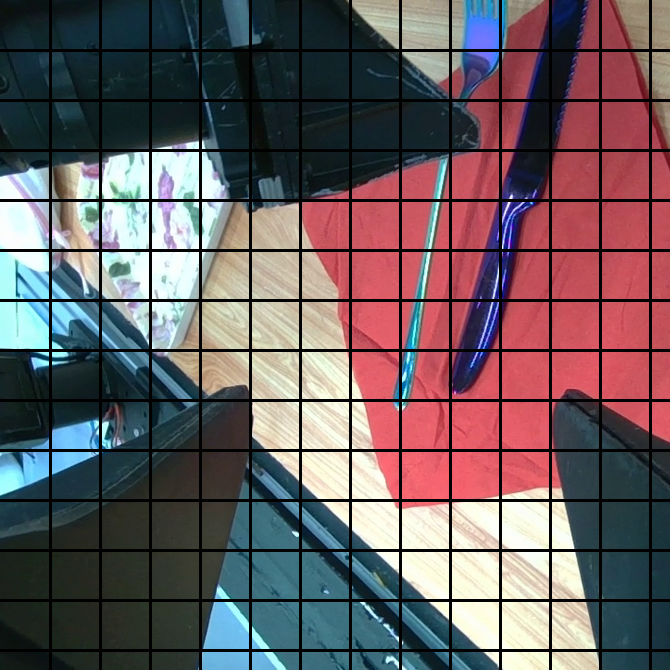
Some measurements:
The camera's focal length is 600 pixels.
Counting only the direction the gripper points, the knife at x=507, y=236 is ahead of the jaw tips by 125mm.
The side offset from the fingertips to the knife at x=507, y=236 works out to 49mm to the right.
